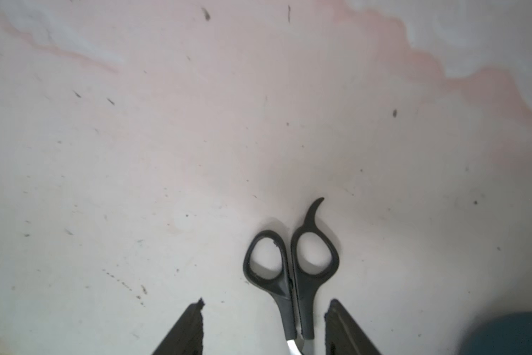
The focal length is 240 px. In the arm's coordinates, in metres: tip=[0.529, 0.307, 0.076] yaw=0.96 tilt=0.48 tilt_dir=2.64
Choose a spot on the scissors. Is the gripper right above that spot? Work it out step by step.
Scissors: pixel (294, 284)
Spot straight below the gripper: (267, 272)
Offset right in the image ≈ 0.016 m
Offset up in the image ≈ -0.005 m
Image right, in the arm's axes = (cos(yaw), sin(yaw)) = (cos(0.96), sin(0.96)) = (0.574, 0.819)
Image up, in the arm's axes = (-sin(yaw), cos(yaw)) = (-0.819, 0.574)
Move = offset right × image right + offset up × image up = 0.016 × (0.574, 0.819) + (-0.005) × (-0.819, 0.574) = (0.013, 0.010) m
Goal = tip + move = (0.529, 0.307) + (0.013, 0.010) = (0.542, 0.317) m
Length of the move = √(0.013² + 0.010²) = 0.016 m
Lined up (within 0.02 m)? 0.016 < 0.02, so yes
